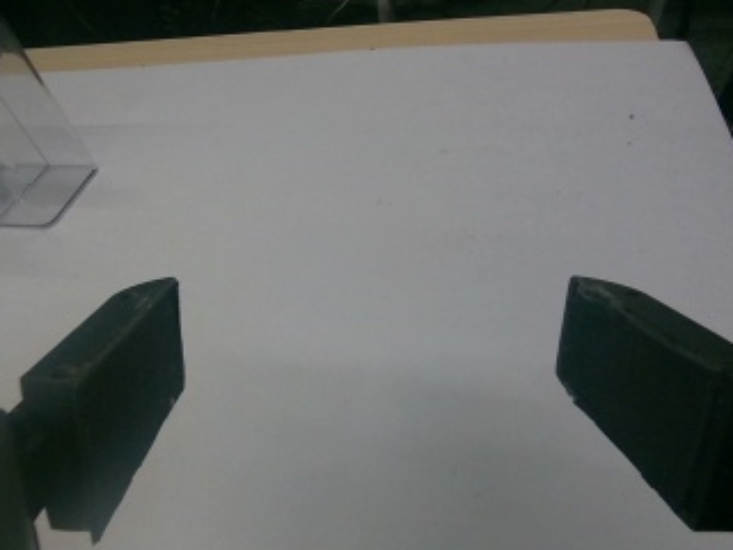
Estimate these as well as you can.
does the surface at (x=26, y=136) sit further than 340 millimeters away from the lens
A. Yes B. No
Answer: B
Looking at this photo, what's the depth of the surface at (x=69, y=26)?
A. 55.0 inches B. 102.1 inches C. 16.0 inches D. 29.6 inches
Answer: A
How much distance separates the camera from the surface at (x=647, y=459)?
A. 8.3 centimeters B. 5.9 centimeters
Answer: A
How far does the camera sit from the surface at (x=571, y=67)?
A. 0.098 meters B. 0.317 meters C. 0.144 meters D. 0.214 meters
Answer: B
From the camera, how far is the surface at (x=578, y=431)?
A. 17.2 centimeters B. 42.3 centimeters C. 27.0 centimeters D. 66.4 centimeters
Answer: A
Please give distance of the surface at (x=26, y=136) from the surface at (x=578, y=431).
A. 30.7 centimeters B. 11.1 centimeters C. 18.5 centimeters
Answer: A
